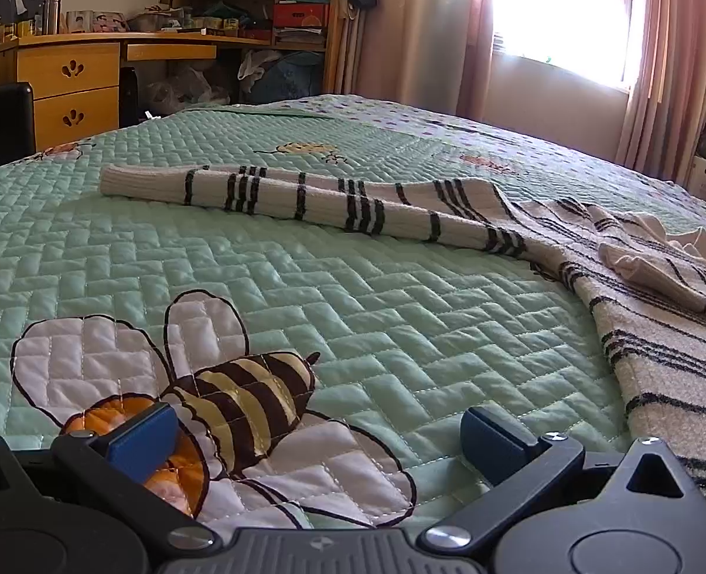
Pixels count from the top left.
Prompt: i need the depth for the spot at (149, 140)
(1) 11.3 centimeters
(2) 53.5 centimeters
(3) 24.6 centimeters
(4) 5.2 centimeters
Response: 2

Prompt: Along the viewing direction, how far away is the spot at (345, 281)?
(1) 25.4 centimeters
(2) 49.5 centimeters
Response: 1

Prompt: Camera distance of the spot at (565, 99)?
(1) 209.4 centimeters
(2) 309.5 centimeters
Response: 1

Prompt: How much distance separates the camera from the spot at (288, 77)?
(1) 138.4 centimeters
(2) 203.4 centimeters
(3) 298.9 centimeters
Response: 2

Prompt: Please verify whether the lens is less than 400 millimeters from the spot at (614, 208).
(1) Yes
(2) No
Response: 2

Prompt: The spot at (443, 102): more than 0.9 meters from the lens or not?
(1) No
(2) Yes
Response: 2

